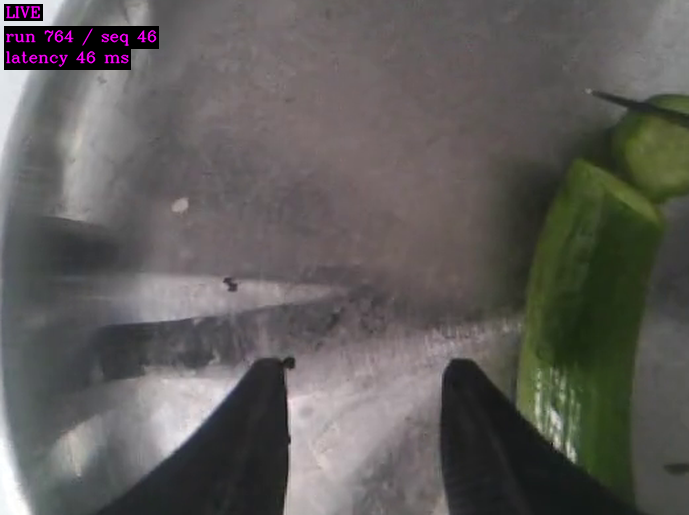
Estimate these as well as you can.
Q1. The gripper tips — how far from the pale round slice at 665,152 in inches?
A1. 3.3

